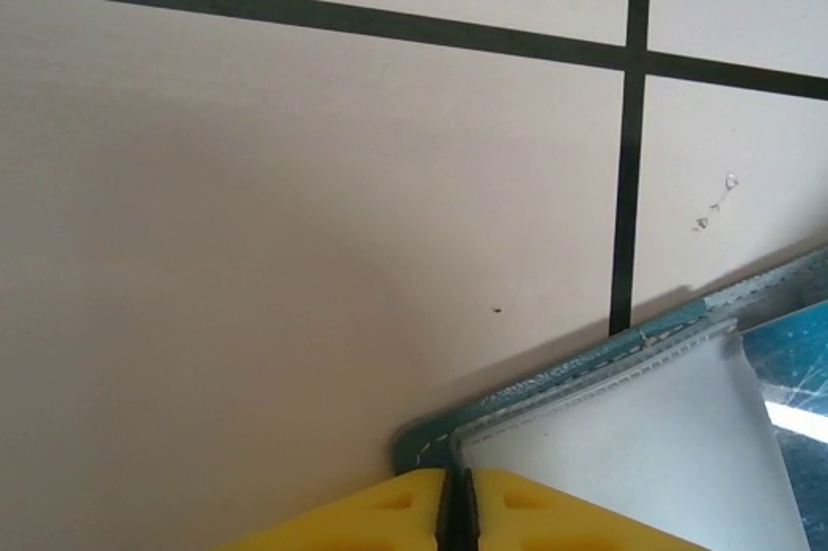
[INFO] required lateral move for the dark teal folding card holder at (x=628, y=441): Right.
